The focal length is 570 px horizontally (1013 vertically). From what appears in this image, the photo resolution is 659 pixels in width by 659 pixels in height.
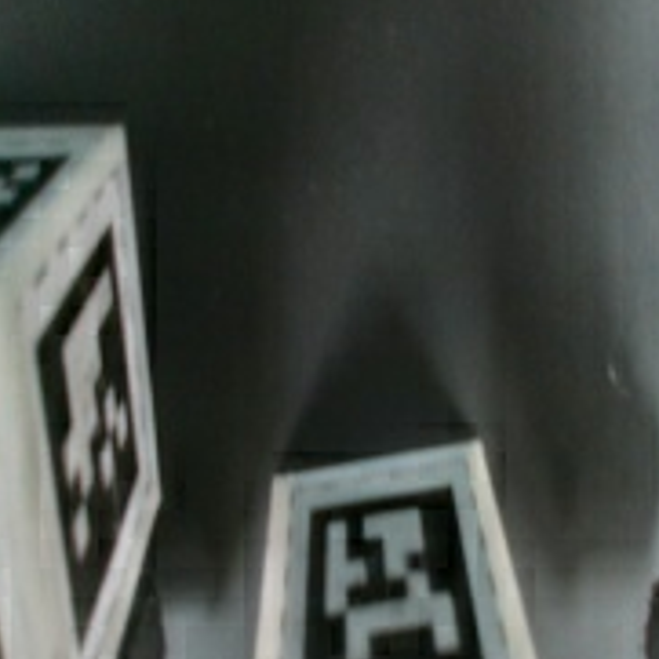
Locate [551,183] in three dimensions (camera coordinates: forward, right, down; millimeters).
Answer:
(74, 29, -11)

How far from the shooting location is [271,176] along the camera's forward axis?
7.5 centimetres

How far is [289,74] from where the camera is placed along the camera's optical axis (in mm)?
72

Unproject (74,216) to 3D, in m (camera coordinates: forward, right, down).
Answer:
(0.062, -0.027, -0.007)

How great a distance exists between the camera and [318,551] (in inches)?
2.96

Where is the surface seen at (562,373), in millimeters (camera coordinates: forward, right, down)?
(81, 33, 4)

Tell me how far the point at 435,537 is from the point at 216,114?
0.04 metres

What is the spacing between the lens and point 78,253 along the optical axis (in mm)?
62

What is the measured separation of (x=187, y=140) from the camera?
0.242 ft

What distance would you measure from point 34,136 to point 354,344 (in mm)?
42

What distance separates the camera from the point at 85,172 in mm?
65

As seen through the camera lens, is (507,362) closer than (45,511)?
No

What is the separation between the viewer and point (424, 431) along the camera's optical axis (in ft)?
0.27

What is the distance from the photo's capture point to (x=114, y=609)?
0.229 ft

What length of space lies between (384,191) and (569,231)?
0.03 meters

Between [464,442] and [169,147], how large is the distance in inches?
1.84

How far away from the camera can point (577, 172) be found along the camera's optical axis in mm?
74

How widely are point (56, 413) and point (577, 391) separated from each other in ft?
0.22

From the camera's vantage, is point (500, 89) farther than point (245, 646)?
No
